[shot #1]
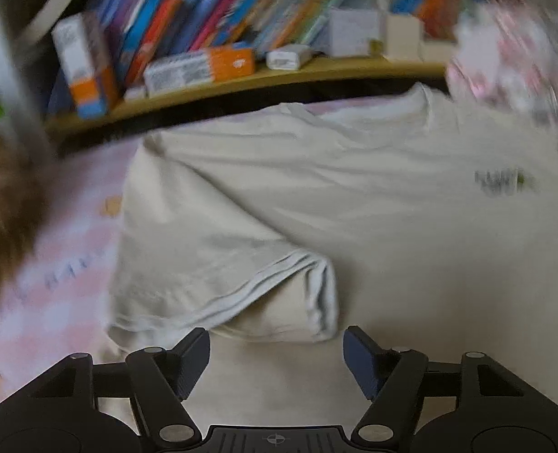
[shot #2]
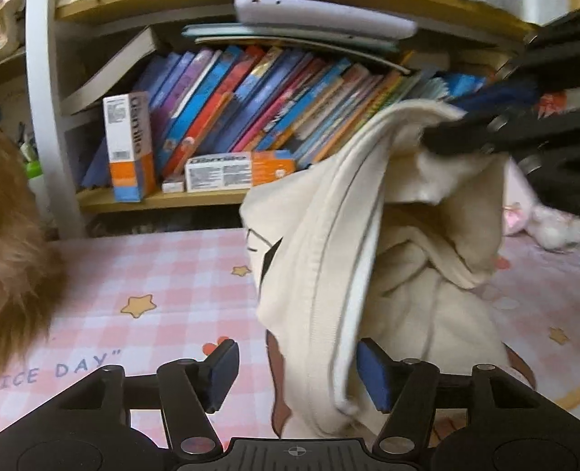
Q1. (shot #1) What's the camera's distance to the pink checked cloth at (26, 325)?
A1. Looks like 7.8 in.

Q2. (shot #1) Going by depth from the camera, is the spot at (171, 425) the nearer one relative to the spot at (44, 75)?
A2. Yes

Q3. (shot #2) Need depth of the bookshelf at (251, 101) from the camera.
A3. I'd estimate 17.5 in.

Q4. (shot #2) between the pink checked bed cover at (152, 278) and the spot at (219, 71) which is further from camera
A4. The spot at (219, 71) is the farther one.

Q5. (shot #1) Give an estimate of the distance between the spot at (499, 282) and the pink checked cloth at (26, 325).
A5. Straight line: 13.5 in.

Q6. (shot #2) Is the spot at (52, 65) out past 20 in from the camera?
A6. No

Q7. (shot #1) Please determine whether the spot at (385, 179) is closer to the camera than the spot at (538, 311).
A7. No

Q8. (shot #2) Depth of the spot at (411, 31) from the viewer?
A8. Somewhere near 12.8 in.

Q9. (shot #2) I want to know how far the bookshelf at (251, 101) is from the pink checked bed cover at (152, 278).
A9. 10.7 in or so.

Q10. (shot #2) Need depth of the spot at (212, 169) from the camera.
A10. Somewhere near 16.7 in.

